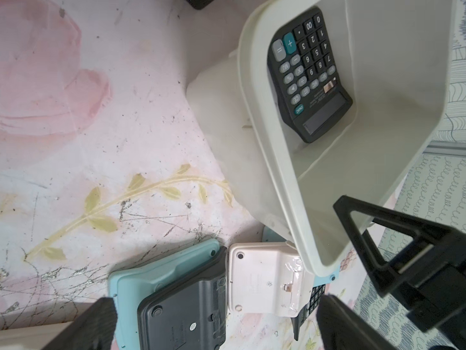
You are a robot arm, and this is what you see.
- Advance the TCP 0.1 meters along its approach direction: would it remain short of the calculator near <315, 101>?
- Yes
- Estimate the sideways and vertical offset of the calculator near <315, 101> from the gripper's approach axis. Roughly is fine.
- Right by 6 inches; up by 2 inches
